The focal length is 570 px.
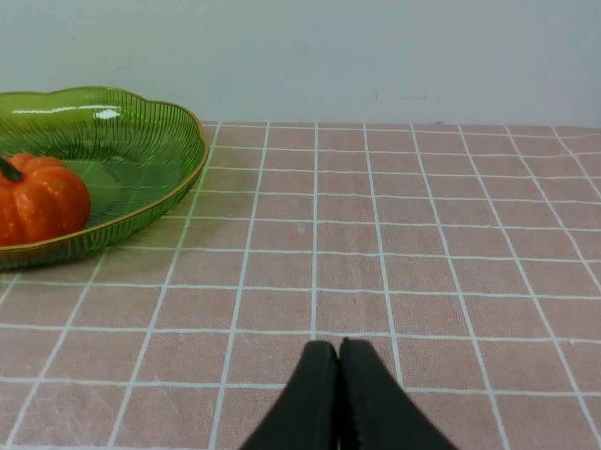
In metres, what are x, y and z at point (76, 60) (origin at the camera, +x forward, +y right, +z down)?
(0.539, -0.207, -0.152)

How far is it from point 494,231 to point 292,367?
199 mm

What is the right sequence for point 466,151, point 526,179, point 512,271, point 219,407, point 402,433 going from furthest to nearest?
point 466,151, point 526,179, point 512,271, point 219,407, point 402,433

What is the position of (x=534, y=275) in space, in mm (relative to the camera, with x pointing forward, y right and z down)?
(379, 158, 34)

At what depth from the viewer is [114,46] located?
530 millimetres

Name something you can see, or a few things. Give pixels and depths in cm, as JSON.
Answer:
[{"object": "plate", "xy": [157, 157], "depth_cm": 48.7}]

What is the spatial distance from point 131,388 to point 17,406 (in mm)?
54

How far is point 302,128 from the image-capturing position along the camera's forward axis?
22.01 inches

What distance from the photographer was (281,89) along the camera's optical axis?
55.5cm

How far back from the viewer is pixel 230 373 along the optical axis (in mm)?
306

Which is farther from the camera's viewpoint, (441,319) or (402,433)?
(441,319)

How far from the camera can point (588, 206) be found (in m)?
0.451

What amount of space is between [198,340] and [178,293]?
1.73 inches

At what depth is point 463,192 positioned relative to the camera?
1.530ft

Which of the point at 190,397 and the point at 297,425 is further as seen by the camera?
the point at 190,397

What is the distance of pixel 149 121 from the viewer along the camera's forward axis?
498 millimetres

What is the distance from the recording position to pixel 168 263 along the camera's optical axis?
1.258 ft

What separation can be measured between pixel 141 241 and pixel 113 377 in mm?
120
